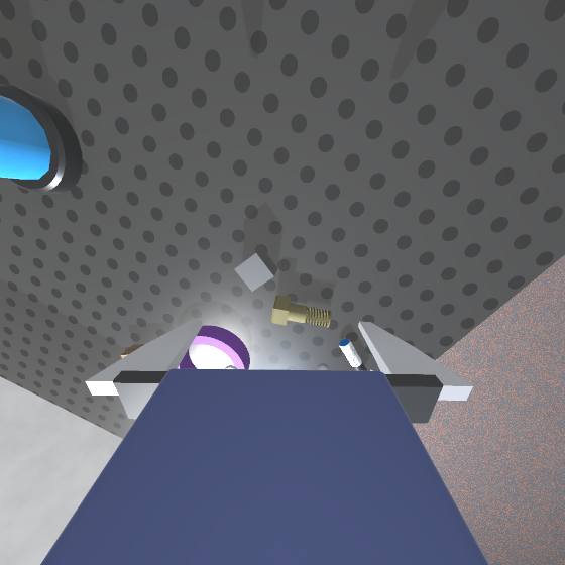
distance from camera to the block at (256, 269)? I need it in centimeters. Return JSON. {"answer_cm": 20.8}
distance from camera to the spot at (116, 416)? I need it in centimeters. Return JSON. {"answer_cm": 36.1}
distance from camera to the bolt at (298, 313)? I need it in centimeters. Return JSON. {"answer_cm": 22.5}
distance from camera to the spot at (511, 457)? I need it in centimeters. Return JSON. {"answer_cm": 140.2}
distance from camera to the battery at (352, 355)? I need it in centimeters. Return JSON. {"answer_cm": 24.8}
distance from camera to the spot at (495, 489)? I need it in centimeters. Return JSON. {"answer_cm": 152.3}
